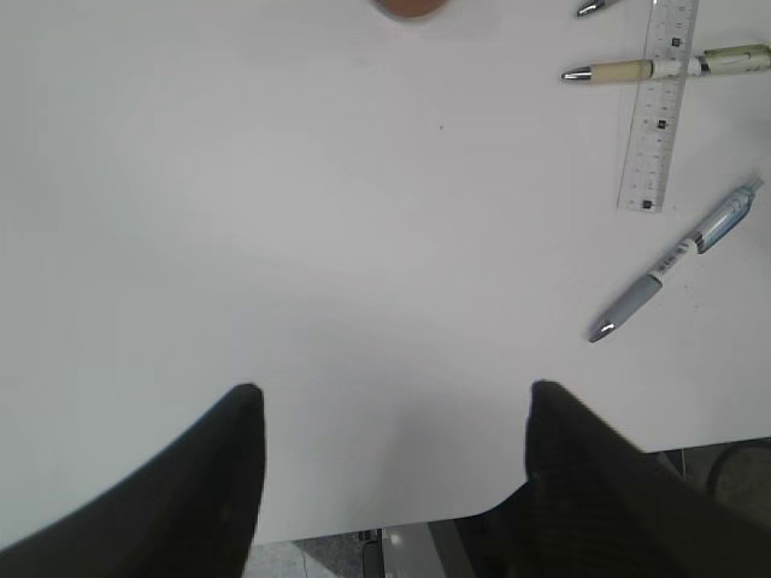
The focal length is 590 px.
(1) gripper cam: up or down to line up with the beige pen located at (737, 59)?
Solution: For the fingers to point right at the beige pen located at (737, 59), the wrist-cam view says move up.
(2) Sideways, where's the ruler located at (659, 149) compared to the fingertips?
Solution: To line the gripper up with the ruler located at (659, 149), it needs to move 16.6 cm to the right.
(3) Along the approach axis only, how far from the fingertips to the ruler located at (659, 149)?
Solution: The ruler located at (659, 149) lies ahead of the gripper tips, along the gripper axis, by 27.6 cm.
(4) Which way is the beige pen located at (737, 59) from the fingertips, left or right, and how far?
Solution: Seen from the wrist camera, the beige pen located at (737, 59) is offset from the fingertips by 21.4 cm to the right.
